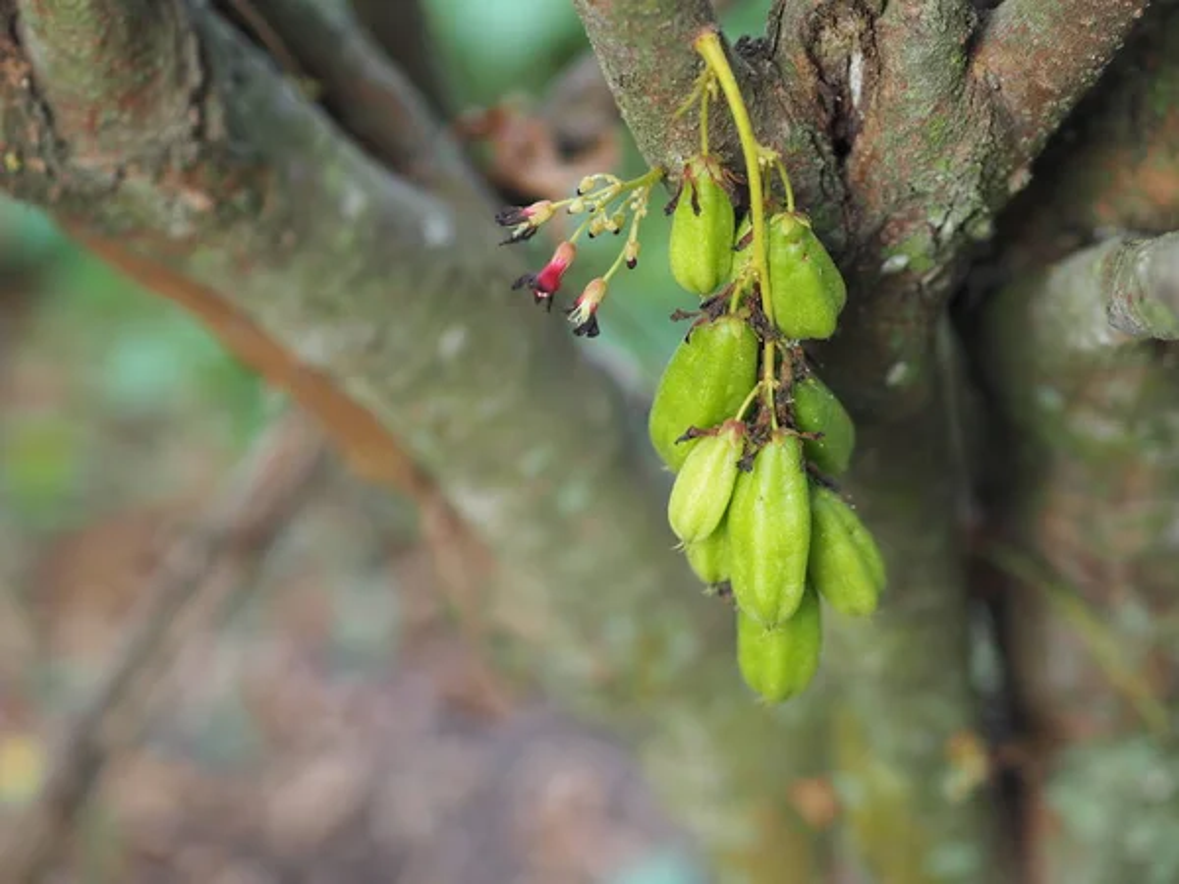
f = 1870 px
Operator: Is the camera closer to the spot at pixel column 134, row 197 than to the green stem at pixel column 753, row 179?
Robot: No
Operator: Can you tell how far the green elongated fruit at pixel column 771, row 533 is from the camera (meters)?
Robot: 0.438 m
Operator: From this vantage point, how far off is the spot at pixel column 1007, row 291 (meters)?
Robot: 0.582 m
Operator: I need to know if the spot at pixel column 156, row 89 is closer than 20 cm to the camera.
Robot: No
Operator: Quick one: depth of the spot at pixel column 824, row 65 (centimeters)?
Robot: 46.2 cm
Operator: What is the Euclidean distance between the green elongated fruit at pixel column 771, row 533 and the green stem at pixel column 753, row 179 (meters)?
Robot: 0.084 m
